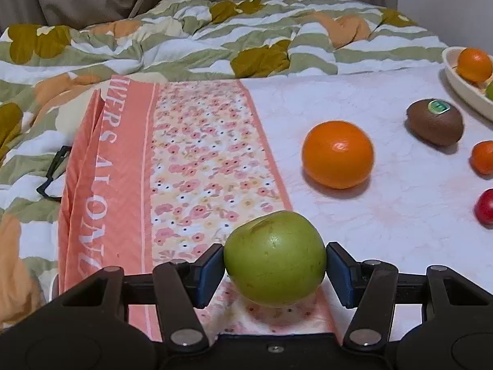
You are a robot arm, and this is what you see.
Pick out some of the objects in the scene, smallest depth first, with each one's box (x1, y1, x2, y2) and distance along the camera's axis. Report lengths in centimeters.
orange fruit: [302, 121, 374, 189], 21.7 cm
brown avocado: [407, 99, 464, 147], 25.6 cm

